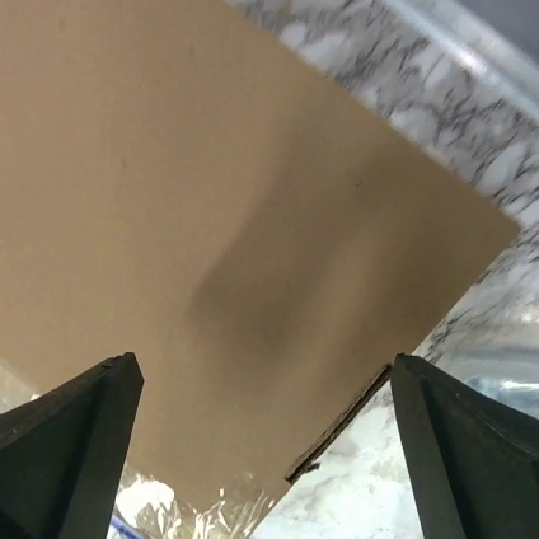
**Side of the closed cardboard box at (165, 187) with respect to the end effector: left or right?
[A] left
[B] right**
A

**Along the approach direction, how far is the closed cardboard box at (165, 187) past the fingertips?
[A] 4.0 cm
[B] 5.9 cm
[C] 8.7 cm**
B

